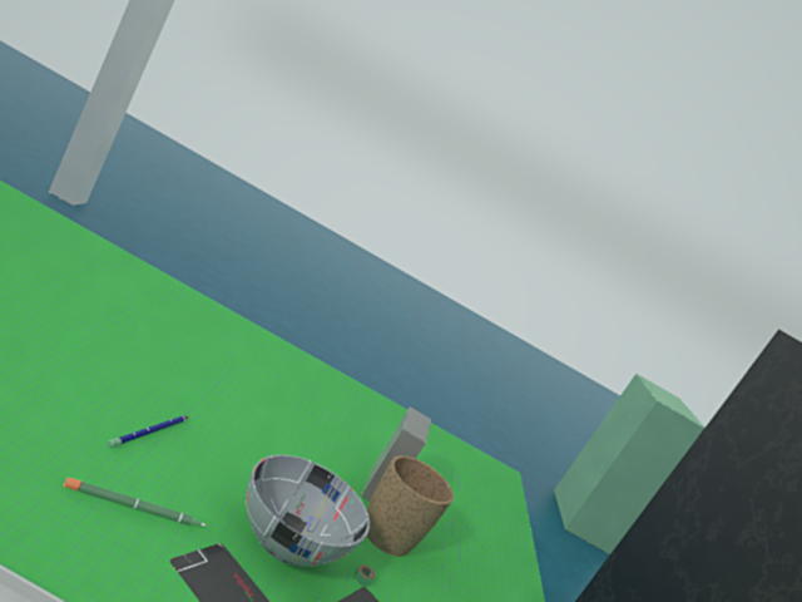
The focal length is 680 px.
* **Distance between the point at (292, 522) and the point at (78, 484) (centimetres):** 19.1 centimeters
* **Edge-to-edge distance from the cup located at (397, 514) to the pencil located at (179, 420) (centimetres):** 20.3 centimeters
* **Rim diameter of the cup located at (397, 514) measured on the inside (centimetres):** 6.5 centimeters
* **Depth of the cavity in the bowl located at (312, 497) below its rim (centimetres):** 5.1 centimeters
